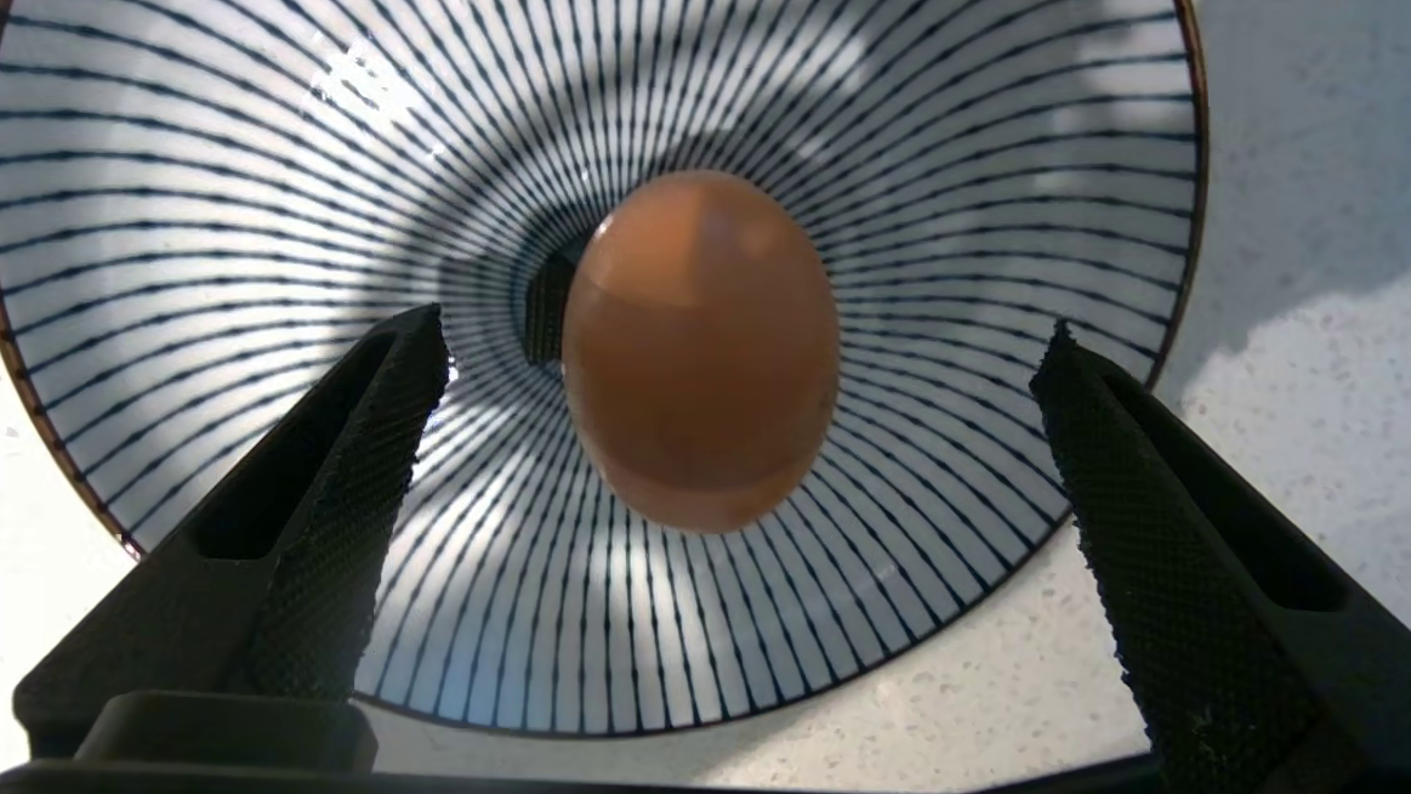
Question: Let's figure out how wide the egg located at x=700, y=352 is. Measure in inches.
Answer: about 1.6 in

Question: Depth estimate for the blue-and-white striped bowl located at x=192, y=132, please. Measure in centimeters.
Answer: about 11.8 cm

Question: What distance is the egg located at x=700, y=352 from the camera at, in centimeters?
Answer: about 10.9 cm

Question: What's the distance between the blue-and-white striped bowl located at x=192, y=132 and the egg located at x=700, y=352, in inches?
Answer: about 3.3 in

